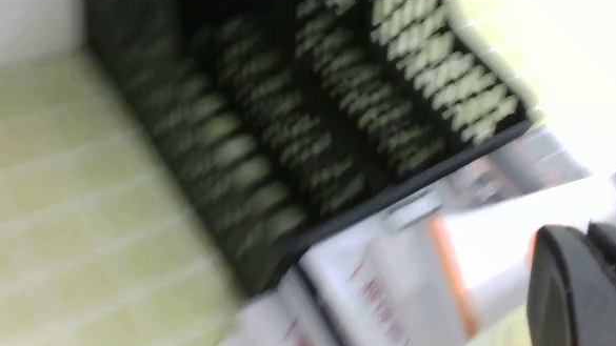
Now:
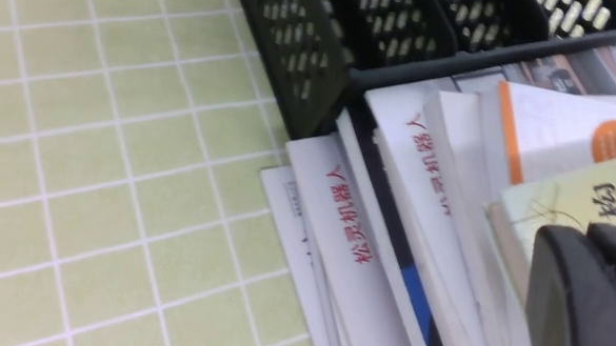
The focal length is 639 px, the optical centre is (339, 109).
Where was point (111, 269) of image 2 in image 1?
out of view
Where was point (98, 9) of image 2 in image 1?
[12, 212]
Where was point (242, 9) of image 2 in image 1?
[166, 167]
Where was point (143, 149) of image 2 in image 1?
out of view
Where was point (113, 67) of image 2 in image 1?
[40, 273]
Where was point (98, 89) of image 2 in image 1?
[29, 302]
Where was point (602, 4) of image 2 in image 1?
[505, 93]
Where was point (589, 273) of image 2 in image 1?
on the gripper
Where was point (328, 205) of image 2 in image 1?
out of view
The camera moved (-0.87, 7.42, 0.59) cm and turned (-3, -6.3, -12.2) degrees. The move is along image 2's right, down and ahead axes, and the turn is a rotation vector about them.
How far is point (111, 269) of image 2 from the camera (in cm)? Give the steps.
Match in image 1: out of view, so can't triangulate
Estimated depth: about 37.2 cm
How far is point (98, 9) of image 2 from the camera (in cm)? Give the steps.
Match in image 1: (12, 212)
Lens distortion: small
Without the rotation = (12, 212) rotated by (3, 6.3, 12.2) degrees = (87, 114)
Disparity in y = 114 - 9 = 105 px
Pixels from centre = 114 - 109 = 5 px
Depth = (focal length * move down - pixels from centre * move ahead) / disparity = (639 * 7.42 - 5 * 0.59) / 105 = (4741.38 - 2.95) / 105 = 4738.43 / 105 = 45.1 cm
